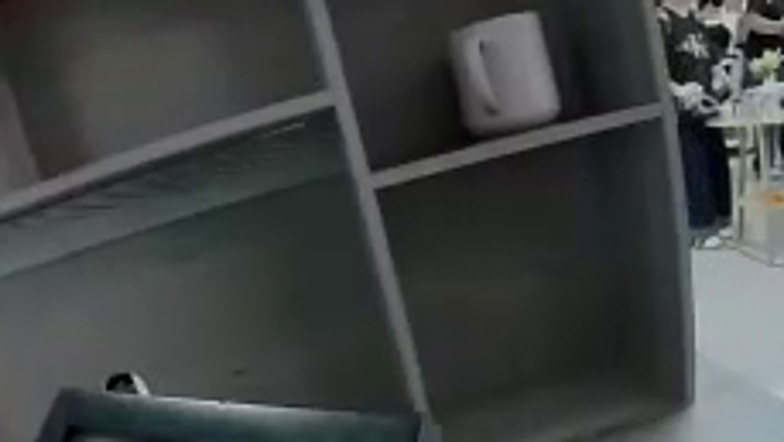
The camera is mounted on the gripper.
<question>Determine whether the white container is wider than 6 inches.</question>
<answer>Nope</answer>
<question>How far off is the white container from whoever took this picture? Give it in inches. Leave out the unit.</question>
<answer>15.1</answer>
